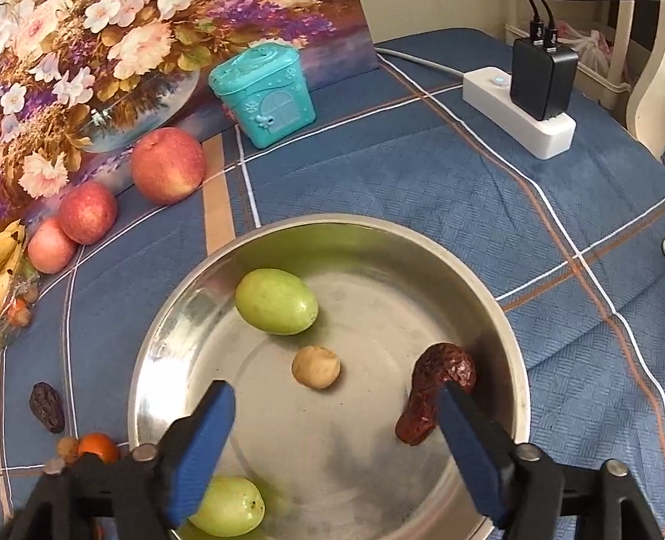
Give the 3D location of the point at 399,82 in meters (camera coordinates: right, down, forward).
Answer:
(0.073, -0.211, 0.327)

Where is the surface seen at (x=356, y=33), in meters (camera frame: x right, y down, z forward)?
(0.027, -0.274, 0.315)

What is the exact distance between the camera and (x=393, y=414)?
0.172 m

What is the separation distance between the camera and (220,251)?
0.712 feet

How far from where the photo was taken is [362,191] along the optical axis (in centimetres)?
24.4

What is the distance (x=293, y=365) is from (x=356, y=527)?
0.101m

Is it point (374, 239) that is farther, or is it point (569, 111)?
point (569, 111)

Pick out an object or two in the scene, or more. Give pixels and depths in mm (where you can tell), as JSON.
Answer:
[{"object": "teal house-shaped box", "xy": [264, 92], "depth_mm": 268}, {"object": "flower painting", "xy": [116, 33]}, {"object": "steel bowl", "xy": [493, 305], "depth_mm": 155}, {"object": "red date", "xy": [431, 385]}, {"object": "small tan longan", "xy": [315, 367], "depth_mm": 177}]

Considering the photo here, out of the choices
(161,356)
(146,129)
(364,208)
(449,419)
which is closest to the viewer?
(449,419)

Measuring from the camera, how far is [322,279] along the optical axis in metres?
0.220

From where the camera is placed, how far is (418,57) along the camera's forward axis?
35.1 centimetres

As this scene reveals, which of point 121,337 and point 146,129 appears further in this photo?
point 146,129

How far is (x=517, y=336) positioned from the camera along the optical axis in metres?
0.173

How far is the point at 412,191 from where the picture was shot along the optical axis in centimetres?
23.4

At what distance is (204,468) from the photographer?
0.075m

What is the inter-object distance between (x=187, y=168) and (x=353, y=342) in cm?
22.2

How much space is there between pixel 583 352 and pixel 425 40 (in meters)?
0.436

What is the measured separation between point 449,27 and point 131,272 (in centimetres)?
53.4
